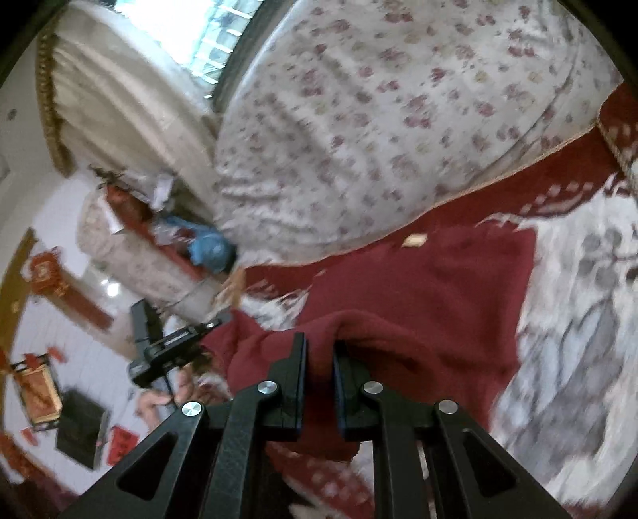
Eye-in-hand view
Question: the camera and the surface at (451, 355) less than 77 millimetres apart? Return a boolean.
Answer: false

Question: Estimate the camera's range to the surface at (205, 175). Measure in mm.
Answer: 931 millimetres

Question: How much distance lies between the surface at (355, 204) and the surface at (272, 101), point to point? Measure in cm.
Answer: 33.3 centimetres

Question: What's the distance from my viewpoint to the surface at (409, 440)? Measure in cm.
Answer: 4.9 centimetres

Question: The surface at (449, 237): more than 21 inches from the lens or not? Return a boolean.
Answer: false

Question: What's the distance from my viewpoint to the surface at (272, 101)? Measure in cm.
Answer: 48.8 centimetres

